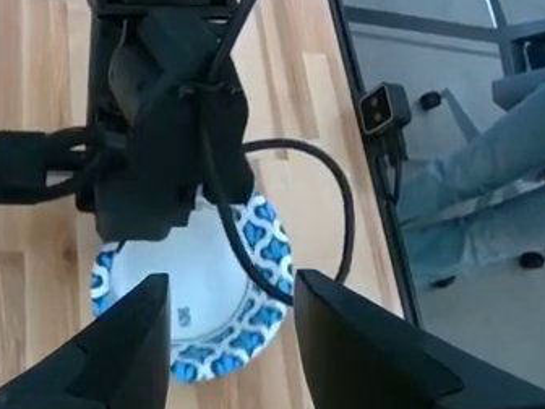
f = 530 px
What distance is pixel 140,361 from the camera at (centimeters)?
6.8
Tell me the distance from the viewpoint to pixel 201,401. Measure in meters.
0.432
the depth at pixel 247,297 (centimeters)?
46.7
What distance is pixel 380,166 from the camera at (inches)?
23.7
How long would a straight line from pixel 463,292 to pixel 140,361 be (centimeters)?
187.5
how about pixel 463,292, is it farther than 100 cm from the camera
yep
